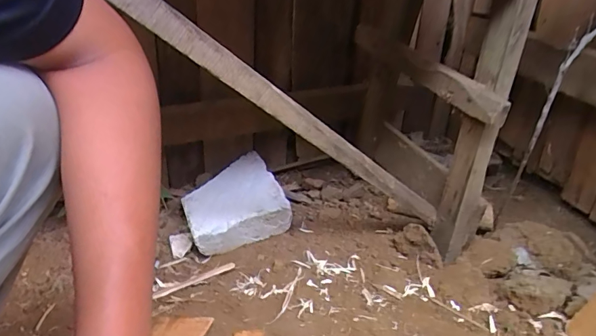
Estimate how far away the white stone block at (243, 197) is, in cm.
92.6
